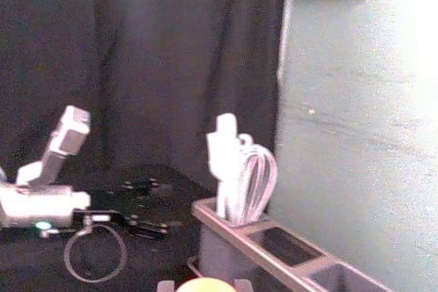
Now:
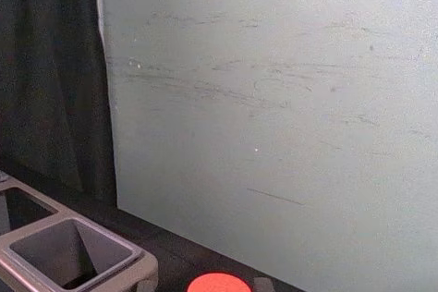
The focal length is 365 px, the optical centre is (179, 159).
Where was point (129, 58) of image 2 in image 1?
[303, 103]
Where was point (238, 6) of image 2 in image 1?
[433, 69]
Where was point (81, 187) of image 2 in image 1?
hidden
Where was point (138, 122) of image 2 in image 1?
[301, 161]
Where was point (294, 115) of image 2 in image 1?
out of view
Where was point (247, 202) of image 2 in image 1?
[410, 258]
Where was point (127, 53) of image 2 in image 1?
[302, 98]
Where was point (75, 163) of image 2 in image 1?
hidden
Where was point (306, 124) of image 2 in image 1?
out of view
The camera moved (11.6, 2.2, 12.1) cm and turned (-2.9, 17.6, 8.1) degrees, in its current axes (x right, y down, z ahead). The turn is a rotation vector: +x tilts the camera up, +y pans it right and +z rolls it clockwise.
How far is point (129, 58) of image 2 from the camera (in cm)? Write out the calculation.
Same point in image 1: (303, 103)
Lens distortion: small
Corrected for the turn = (303, 103) rotated by (2.9, -17.6, -8.1) degrees = (177, 79)
Shift in x = 177 - 129 = 48 px
Pixels from centre = 177 - 179 = -2 px
Depth = (focal length * move right - pixels from centre * move ahead) / shift = (365 * 11.6 - (-2) * 12.1) / 48 = (4234 - (-24.2)) / 48 = 4258.2 / 48 = 88.7 cm
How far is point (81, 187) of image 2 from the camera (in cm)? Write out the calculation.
Same point in image 1: hidden, so can't triangulate
Depth by eye ≈ 100.9 cm
